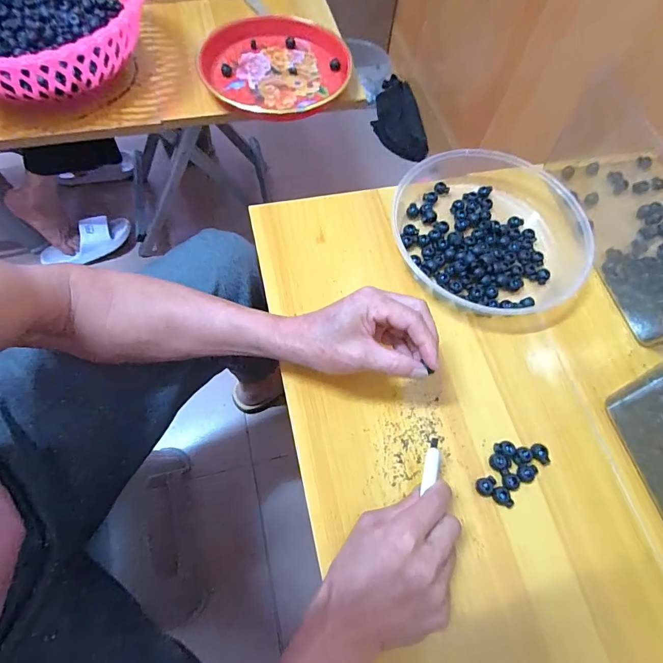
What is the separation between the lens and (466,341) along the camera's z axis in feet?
1.44

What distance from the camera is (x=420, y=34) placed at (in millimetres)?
1341

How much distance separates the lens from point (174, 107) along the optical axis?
1.854 ft

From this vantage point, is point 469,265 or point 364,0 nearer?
point 469,265

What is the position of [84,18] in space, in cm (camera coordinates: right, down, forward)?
(-34.2, -43.4, 55.5)

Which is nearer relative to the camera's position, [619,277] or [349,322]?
[349,322]

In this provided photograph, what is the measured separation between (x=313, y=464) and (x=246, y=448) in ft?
1.65

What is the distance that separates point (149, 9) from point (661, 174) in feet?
2.75

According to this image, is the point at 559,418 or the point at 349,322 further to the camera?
the point at 559,418

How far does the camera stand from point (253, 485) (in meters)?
0.83

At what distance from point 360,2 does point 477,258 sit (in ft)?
4.26

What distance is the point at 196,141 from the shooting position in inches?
32.16

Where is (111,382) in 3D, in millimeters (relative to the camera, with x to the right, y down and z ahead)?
(-241, 56, 440)

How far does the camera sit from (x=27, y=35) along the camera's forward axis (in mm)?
517

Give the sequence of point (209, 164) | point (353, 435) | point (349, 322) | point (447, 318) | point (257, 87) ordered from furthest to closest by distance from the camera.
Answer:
1. point (209, 164)
2. point (257, 87)
3. point (447, 318)
4. point (353, 435)
5. point (349, 322)

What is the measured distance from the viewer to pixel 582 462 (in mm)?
391

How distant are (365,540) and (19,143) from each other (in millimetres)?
645

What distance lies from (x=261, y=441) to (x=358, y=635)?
59.4 cm

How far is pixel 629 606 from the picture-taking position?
1.117 ft

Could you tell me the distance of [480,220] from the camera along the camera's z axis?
1.620 ft

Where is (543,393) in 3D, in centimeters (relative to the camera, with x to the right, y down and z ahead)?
(22.2, 6.5, 41.9)

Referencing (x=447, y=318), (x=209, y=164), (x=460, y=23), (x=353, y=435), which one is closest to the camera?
(x=353, y=435)

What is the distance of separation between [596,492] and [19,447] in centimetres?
57.2
